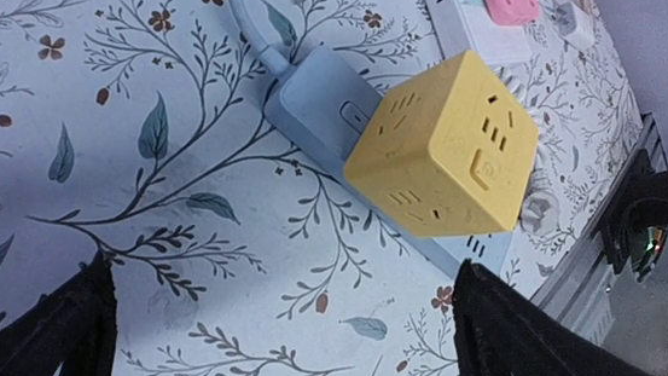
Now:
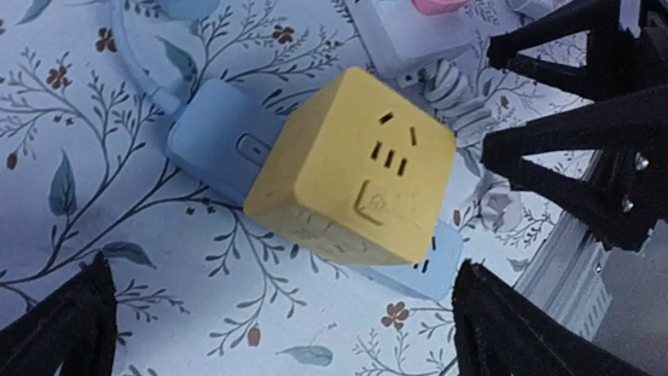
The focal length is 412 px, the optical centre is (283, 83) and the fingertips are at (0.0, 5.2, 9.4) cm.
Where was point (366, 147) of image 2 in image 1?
[479, 120]
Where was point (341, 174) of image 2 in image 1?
[462, 139]
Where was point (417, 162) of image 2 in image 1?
[512, 142]
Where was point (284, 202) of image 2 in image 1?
[407, 160]
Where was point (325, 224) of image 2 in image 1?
[442, 183]
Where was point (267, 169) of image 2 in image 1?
[368, 137]
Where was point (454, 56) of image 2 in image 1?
[512, 67]
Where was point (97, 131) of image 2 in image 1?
[196, 79]
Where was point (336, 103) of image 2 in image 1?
[459, 76]
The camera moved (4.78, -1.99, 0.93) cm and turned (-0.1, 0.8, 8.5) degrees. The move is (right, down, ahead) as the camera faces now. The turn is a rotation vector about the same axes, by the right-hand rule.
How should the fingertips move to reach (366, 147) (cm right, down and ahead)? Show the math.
Match in image 1: (479, 120)
Lens distortion: too large to triangulate
Estimated depth ≈ 14.4 cm
Right of the camera = (x − centre x) × depth / focal length = (366 − 283) × 14.4 / 412 = 2.9 cm
Down from the camera = (y − centre y) × depth / focal length = (147 − 83) × 14.4 / 412 = 2.2 cm
From the fingertips = (right, down, depth) − fingertips = (2.9, 2.2, 14.4) − (0.0, 5.2, 9.4) = (2.9, -3.0, 5.0) cm
If I closed now, would that point be between the fingertips? no
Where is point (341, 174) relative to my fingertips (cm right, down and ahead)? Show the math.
Match in image 1: (462, 139)
Lens distortion: too large to triangulate
Estimated depth ≈ 13.6 cm
Right of the camera = (x − centre x) × depth / focal length = (341 − 283) × 13.6 / 412 = 1.9 cm
Down from the camera = (y − centre y) × depth / focal length = (174 − 83) × 13.6 / 412 = 3.0 cm
From the fingertips = (right, down, depth) − fingertips = (1.9, 3.0, 13.6) − (0.0, 5.2, 9.4) = (1.9, -2.2, 4.2) cm
If I closed now, would that point be between the fingertips? no
